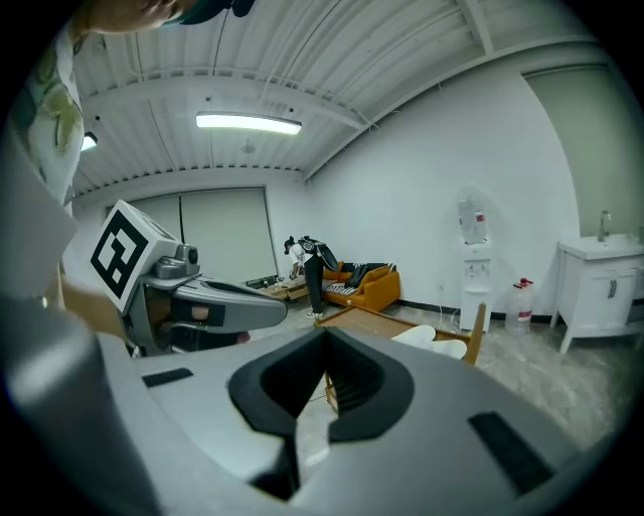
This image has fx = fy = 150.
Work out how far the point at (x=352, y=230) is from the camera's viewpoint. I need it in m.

2.65 meters.

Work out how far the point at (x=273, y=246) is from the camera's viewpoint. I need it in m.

3.20 meters.

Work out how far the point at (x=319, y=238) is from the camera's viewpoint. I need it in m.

3.55 meters.

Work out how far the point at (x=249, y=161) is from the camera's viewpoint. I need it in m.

2.56 meters.

